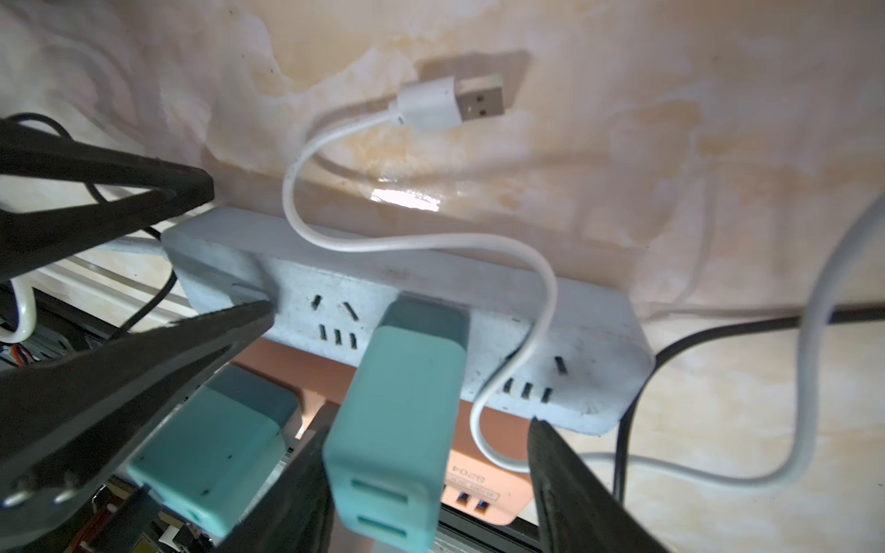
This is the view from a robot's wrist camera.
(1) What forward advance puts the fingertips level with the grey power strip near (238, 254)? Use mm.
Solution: 40 millimeters.
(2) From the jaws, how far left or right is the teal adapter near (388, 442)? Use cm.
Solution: Left: 1.0 centimeters.
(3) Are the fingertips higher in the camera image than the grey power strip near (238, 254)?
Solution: No.
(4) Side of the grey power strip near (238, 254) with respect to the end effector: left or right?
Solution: Left.
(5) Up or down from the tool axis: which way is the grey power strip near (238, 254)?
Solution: Up.
